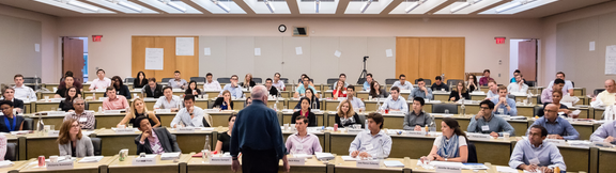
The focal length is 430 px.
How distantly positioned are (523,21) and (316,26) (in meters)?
6.84

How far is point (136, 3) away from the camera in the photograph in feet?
35.4

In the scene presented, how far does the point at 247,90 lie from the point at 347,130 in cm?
604

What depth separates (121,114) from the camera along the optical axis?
6646mm

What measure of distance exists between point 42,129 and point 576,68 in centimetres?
1343

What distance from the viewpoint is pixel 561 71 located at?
1355 cm

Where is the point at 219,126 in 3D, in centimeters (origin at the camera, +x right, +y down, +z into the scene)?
(-132, 60, 636)

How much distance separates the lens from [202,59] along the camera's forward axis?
48.0 ft

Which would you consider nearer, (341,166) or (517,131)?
(341,166)

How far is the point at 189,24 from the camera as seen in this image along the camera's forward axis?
47.2ft

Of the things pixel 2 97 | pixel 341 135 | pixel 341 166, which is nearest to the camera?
pixel 341 166

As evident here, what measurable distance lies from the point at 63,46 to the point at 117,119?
390 inches

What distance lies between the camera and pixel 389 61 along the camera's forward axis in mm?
14711

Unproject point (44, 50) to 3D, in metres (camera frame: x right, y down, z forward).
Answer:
(-8.75, -1.19, 13.94)

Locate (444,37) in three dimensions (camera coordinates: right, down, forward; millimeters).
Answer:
(4552, -1626, 14504)

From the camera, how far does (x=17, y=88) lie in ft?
29.7

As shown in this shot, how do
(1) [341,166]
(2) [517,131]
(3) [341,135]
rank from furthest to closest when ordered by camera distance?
(2) [517,131] > (3) [341,135] > (1) [341,166]

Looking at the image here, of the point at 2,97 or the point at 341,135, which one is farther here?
the point at 2,97

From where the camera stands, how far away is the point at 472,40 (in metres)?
14.5

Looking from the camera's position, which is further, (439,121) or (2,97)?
(2,97)

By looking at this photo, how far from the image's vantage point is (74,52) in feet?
50.3

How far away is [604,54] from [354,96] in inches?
279

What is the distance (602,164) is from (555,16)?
10.7 metres
